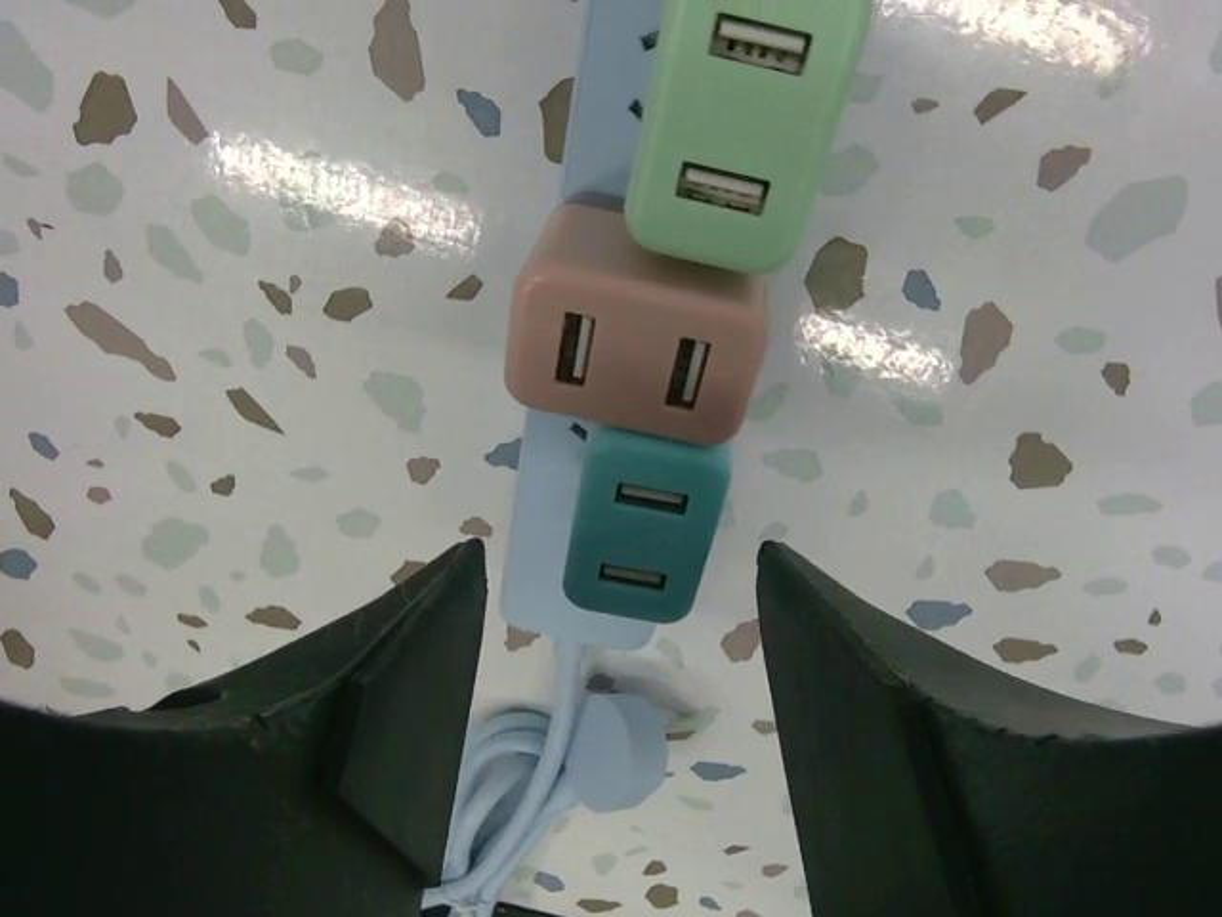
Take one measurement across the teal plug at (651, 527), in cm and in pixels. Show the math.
Actual size ≈ 2.5 cm
Opposite edges: (575, 514), (713, 538)
Size in the image = √((713 - 575)² + (538 - 514)²) = 140 px
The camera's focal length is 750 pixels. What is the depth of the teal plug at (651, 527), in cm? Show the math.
Distance from the camera = focal length × actual size / size in the image = 750 × 2.5 / 140 = 13.4 cm
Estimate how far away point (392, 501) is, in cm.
22.6
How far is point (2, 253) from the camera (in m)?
0.195
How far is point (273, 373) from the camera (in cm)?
20.7
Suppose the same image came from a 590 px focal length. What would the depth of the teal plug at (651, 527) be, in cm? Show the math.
Distance from the camera = focal length × actual size / size in the image = 590 × 2.5 / 140 = 10.5 cm
